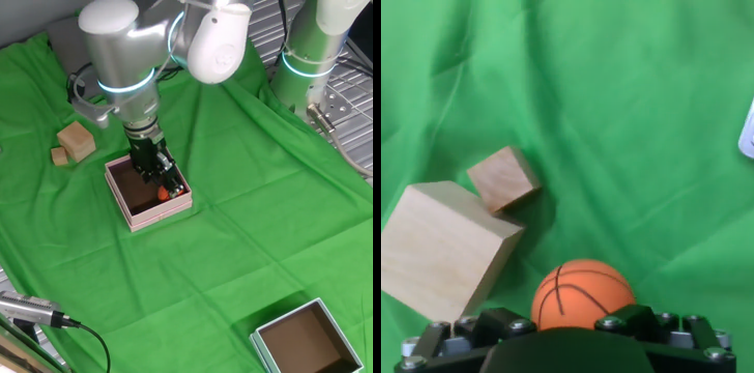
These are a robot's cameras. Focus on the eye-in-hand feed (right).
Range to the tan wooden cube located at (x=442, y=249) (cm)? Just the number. 25.3
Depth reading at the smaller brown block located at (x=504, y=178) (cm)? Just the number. 27.7
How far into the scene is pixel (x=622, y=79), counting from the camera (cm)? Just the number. 29.4
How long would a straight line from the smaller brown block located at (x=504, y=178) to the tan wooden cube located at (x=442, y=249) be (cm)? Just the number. 5.4
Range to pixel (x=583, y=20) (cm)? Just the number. 29.6
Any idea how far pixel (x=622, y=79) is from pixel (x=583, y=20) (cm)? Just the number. 4.5
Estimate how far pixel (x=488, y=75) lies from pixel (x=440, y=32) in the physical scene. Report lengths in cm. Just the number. 4.2
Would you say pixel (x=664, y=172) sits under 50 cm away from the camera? yes
